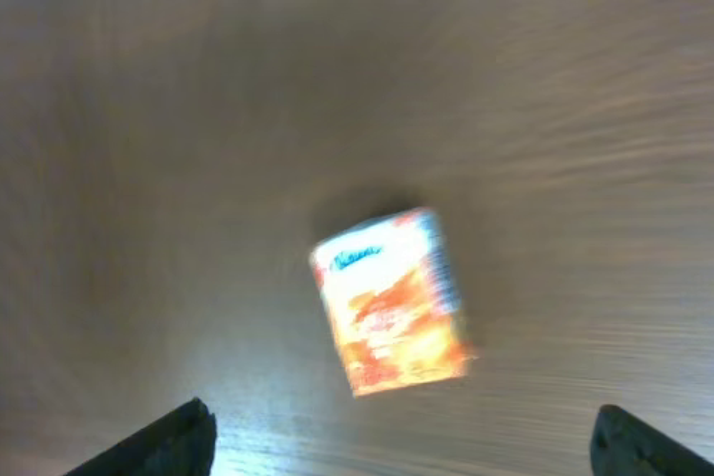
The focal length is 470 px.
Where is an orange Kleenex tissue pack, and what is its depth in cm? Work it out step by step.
Pixel: (380, 264)
Edges: (368, 221), (415, 383)
Span in pixels = √((415 − 368)² + (383 − 221)²) = 169 px
Real span ≈ 8.1 cm
Depth = focal length × real span ÷ span in pixels = 470 × 8.1 ÷ 169 = 22.5 cm
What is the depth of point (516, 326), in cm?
22.1
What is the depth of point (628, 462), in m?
0.079
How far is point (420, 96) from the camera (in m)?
0.227
